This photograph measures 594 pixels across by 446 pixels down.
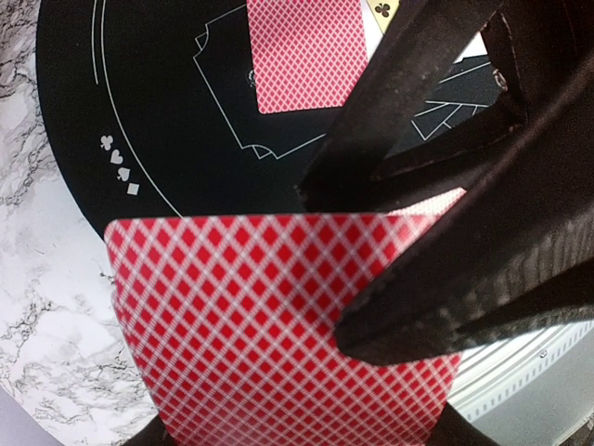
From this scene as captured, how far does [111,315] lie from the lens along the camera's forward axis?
191mm

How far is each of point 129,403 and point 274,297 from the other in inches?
10.71

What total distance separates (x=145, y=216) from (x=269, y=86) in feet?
0.338

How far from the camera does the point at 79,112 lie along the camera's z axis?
0.474ft

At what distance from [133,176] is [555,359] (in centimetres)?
47.3

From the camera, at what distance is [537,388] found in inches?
11.68

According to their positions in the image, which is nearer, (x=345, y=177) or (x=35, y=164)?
(x=345, y=177)

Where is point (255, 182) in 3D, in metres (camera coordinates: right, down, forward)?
(-0.026, -0.026, 0.172)

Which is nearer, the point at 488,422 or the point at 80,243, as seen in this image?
the point at 80,243

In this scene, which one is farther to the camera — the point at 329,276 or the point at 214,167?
the point at 214,167

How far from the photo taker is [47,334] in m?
0.190

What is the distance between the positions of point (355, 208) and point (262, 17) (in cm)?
13.5

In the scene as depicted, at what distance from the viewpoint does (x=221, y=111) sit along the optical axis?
0.157 meters

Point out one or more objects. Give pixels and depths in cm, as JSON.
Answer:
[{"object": "red-backed card", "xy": [232, 316], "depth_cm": 4.7}, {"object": "red-backed deck", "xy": [278, 325], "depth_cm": 4.8}, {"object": "black mat", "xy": [158, 84], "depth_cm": 14.7}]

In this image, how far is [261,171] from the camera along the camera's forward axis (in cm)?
17.0

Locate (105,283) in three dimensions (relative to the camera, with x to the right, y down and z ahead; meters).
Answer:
(-0.135, 0.037, 0.183)

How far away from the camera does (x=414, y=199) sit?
7.1 cm

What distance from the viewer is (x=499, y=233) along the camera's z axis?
1.07 inches
